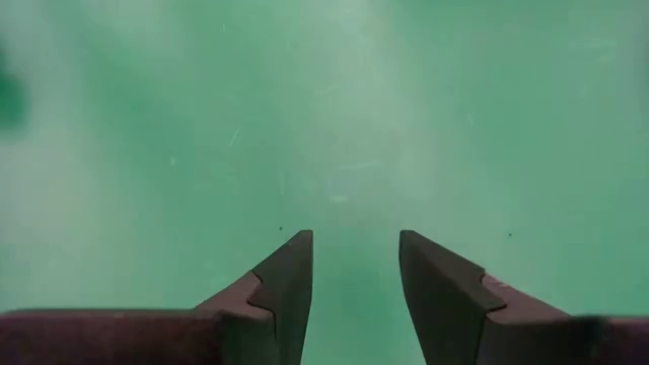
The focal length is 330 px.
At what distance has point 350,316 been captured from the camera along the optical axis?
19.4 centimetres

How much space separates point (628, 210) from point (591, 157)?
3.5 cm

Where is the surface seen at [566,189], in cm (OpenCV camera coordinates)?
(14.3, 0.3, 19.5)

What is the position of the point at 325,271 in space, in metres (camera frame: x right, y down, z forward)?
(-0.001, 0.053, 0.201)

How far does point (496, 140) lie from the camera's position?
20.6 cm

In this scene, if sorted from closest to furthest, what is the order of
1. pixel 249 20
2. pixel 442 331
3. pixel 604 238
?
pixel 442 331
pixel 604 238
pixel 249 20

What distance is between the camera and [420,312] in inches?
3.45

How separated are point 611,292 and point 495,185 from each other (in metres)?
0.084

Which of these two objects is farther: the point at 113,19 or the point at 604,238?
the point at 113,19

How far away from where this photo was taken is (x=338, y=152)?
0.709ft

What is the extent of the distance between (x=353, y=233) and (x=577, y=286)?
0.425ft

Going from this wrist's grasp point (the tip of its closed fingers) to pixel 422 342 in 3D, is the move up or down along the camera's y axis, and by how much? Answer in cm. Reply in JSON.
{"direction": "down", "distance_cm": 2.3}

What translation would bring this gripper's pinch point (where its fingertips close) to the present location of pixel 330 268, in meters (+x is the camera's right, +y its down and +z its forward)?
(-0.008, 0.033, 0.092)

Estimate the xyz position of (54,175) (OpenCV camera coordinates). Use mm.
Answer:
(-198, -6, 236)

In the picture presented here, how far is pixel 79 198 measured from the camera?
0.231 m

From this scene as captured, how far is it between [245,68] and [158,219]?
0.399 feet

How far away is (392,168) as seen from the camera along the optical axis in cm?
21.0

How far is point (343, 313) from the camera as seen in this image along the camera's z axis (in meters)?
0.195

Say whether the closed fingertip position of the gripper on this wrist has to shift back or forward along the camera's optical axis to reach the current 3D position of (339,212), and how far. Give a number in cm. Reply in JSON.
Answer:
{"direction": "forward", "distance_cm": 9.9}

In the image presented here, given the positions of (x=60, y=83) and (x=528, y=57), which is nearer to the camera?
(x=528, y=57)

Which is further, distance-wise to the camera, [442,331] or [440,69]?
[440,69]

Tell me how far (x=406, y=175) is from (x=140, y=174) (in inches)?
7.17

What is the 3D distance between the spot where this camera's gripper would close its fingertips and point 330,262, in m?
0.098

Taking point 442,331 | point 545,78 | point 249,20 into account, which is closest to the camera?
point 442,331

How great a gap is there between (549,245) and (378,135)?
0.120 metres

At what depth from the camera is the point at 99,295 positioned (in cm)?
21.4

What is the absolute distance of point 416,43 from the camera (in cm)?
22.5
